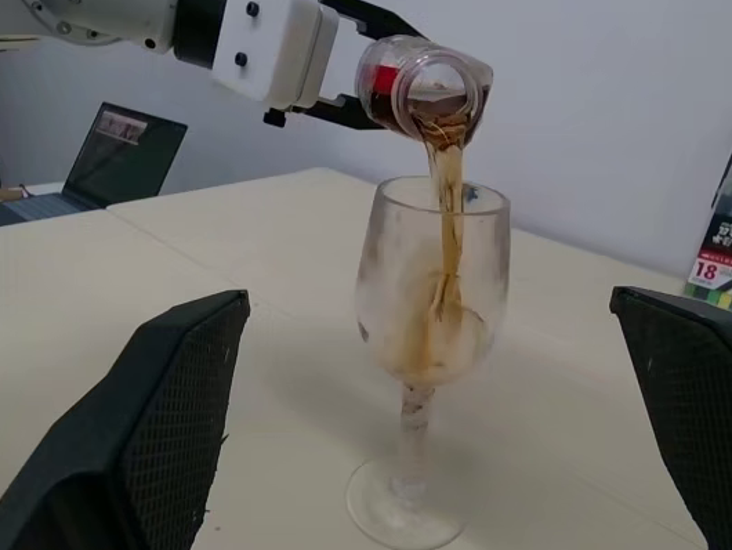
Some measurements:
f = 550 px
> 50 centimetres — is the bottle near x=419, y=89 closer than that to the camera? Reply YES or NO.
YES.
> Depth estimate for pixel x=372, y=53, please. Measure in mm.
238 millimetres.
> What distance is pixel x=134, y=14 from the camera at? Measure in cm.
23.4 centimetres.
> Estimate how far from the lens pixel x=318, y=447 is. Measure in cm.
32.5 centimetres.
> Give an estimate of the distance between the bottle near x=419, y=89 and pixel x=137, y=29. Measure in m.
0.129 metres.
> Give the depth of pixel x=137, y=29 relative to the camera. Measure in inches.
9.4 inches.
